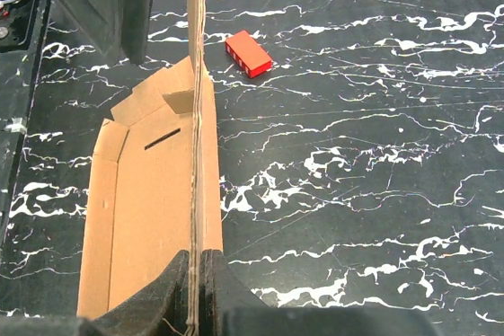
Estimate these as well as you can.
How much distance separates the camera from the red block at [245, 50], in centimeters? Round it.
41
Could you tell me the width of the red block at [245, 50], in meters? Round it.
0.03
